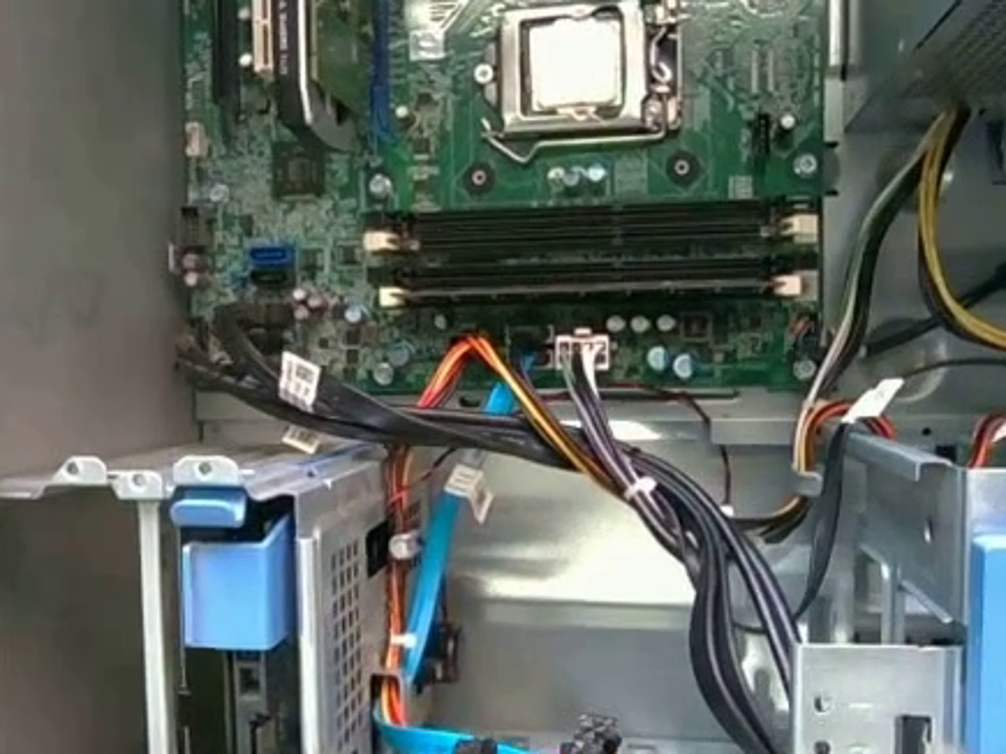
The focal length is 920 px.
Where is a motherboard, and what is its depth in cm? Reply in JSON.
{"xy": [507, 89], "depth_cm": 33.7}
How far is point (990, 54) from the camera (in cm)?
24.8
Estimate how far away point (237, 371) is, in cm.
31.1
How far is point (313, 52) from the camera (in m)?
0.283
